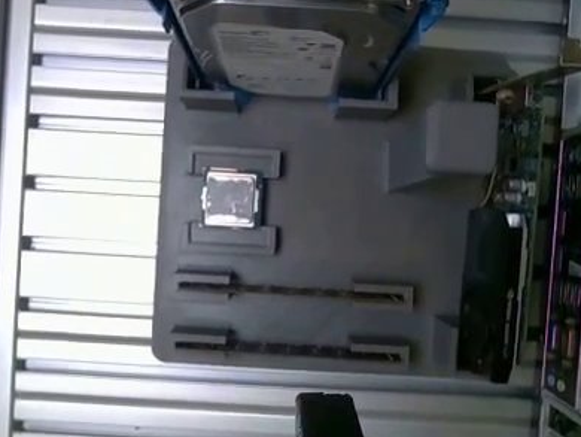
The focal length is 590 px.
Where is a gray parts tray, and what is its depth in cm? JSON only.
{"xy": [337, 276], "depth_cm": 36.9}
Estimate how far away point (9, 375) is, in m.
0.38
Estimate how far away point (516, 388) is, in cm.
37.9
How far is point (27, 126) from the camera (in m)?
0.38
